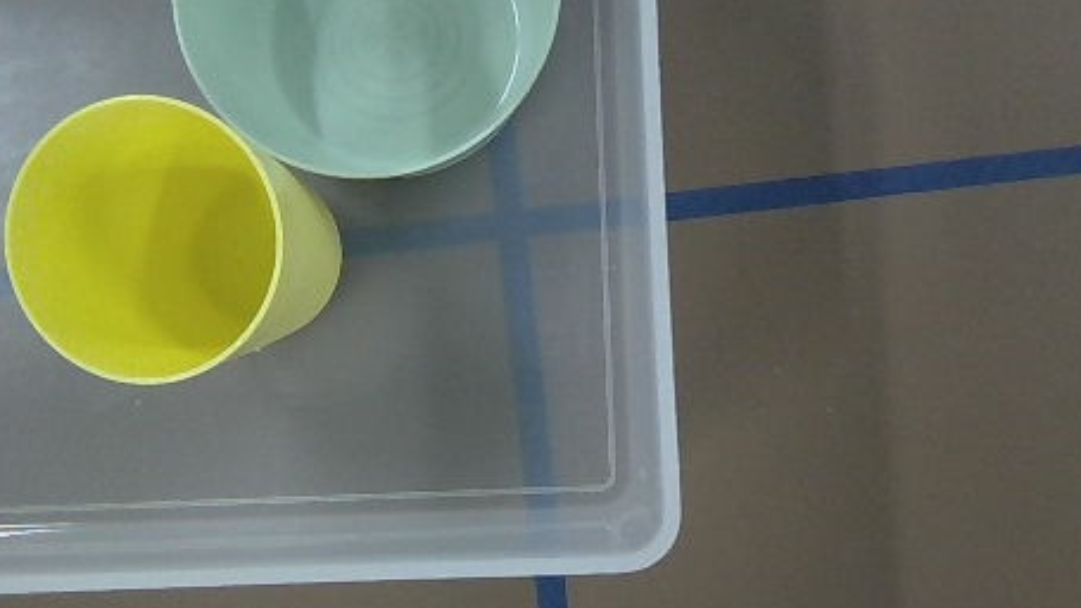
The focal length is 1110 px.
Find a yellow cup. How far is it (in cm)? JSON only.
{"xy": [155, 241], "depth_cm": 36.0}
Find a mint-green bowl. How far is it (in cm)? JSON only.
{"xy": [369, 15], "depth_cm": 38.3}
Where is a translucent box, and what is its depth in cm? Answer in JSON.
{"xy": [654, 383], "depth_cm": 28.7}
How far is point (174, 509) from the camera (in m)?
0.375
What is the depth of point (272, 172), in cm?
29.9
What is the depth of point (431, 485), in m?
0.376
